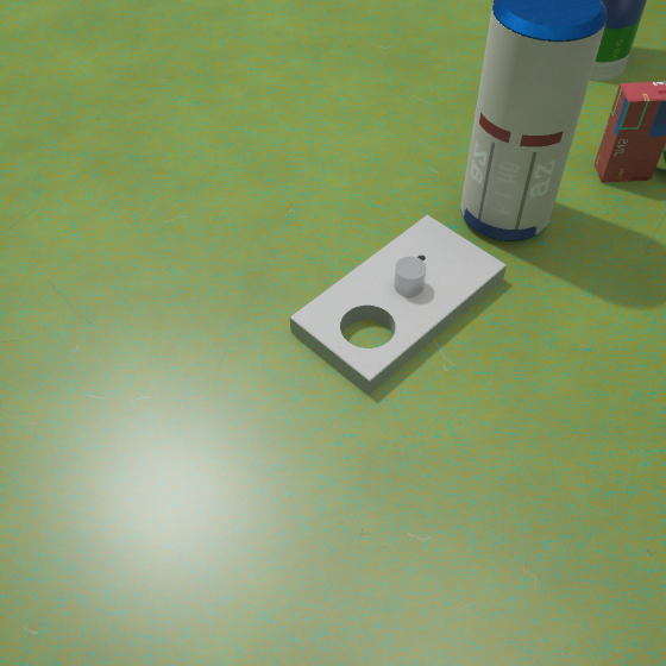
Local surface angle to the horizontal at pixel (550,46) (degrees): 90
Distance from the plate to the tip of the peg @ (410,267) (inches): 0.6
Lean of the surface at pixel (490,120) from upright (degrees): 0
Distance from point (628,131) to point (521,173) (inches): 3.6
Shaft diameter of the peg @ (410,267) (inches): 0.6
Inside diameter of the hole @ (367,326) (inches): 1.1
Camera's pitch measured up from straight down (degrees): 38
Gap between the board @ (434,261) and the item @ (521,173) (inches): 0.6
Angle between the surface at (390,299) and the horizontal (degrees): 0
